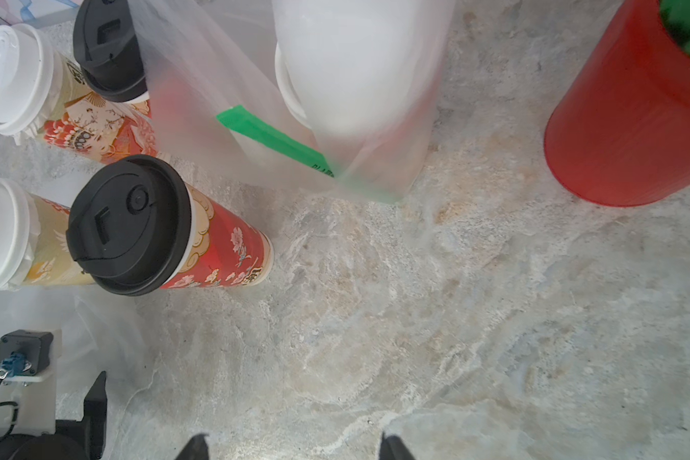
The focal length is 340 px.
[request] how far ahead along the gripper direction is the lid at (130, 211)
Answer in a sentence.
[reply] Looking down the gripper's axis, the fingertips are behind the lid at (130, 211) by 5.7 inches.
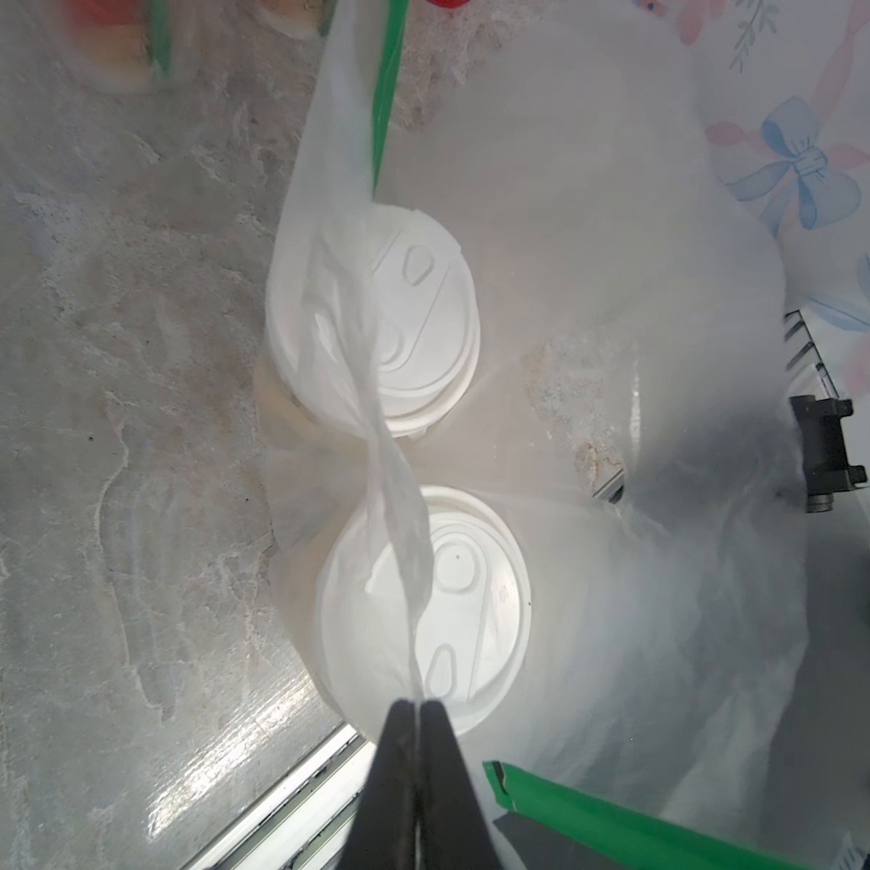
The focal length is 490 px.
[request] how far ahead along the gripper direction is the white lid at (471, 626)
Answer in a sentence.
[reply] Looking down the gripper's axis, the fingertips are behind the white lid at (471, 626) by 2.7 inches.
